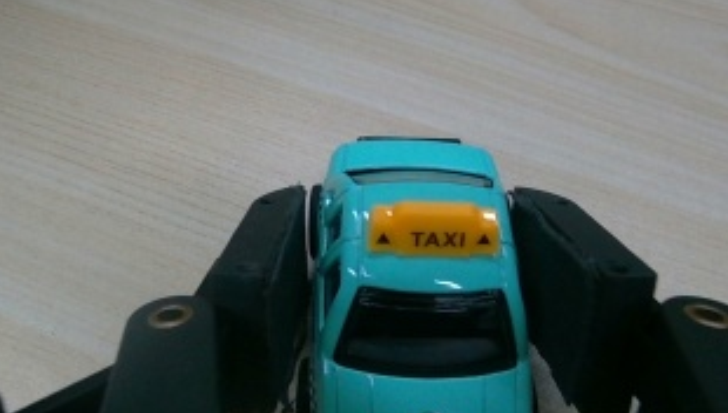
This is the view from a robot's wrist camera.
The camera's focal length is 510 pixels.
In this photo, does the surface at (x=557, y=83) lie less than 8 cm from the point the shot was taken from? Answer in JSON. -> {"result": false}
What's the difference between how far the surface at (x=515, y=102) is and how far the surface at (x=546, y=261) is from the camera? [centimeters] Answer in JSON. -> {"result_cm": 6.2}
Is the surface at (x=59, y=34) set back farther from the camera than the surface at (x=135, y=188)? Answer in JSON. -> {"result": true}
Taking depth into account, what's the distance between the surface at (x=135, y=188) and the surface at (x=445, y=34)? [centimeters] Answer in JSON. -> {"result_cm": 9.8}
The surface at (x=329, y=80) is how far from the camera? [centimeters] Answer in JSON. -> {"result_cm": 14.3}
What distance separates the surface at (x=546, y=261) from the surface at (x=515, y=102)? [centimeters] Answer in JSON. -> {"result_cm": 7.4}
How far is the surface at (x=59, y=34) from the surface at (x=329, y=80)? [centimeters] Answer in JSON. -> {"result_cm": 8.1}
